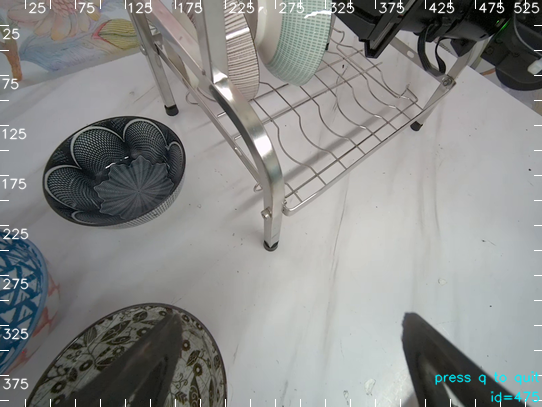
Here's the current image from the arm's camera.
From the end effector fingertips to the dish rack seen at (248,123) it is 11 centimetres.
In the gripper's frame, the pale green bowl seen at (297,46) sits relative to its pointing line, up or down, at 11 centimetres up.
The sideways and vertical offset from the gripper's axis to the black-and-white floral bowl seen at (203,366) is 7 centimetres to the left and 11 centimetres down.
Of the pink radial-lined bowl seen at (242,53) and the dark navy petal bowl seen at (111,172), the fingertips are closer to the pink radial-lined bowl.
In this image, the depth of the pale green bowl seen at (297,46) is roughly 22 centimetres.
